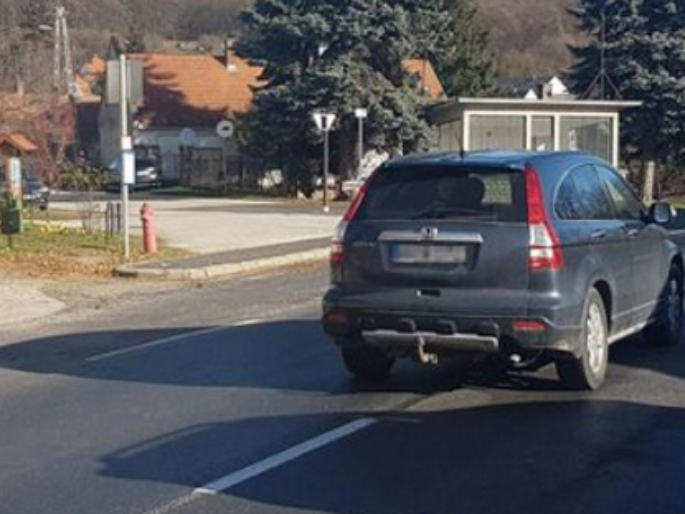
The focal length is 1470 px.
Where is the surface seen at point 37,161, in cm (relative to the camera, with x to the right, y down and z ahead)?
(-933, -293, 4508)

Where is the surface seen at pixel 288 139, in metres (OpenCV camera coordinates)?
(-1.81, -3.90, 49.10)

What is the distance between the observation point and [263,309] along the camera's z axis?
53.9 feet

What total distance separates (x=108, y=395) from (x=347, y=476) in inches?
132

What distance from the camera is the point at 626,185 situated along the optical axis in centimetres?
1186

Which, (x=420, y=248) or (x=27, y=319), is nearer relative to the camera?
(x=420, y=248)

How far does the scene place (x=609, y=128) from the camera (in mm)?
45274

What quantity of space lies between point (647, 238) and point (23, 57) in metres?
52.8

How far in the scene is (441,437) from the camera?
877cm

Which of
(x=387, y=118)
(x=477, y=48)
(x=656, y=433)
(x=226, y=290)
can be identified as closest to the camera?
(x=656, y=433)

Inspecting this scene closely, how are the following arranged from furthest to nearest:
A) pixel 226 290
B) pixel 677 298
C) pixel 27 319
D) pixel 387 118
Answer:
1. pixel 387 118
2. pixel 226 290
3. pixel 27 319
4. pixel 677 298

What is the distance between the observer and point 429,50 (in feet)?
161

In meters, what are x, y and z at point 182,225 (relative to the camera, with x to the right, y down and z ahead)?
(-3.53, -0.69, 32.54)

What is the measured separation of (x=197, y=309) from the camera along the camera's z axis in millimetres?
16705

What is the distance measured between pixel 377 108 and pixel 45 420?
37.6m

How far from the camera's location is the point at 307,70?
157 ft

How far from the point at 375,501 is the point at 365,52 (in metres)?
42.3

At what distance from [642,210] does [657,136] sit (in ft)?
131

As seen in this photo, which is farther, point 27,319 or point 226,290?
point 226,290

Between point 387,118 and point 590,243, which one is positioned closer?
point 590,243

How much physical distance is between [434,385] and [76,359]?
3.67 metres

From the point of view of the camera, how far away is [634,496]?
7.30 m

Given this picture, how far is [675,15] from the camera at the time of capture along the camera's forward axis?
50.7 meters
